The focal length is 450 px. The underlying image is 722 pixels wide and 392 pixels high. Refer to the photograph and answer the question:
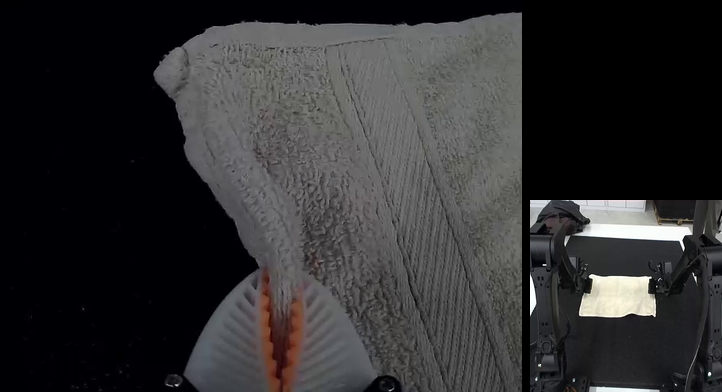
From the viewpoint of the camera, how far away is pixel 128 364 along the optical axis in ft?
0.34
